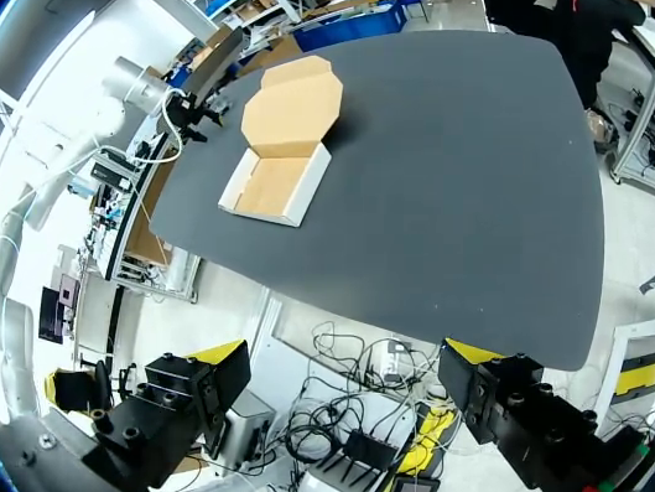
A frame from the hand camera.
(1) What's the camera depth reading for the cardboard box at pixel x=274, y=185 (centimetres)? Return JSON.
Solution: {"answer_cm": 48.8}
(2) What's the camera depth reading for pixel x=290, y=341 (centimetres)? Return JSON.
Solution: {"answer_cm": 122.6}
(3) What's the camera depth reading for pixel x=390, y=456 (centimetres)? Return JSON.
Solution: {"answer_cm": 72.9}
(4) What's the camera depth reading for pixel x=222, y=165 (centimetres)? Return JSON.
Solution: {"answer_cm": 63.2}
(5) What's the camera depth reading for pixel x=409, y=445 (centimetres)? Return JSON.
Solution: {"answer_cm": 74.9}
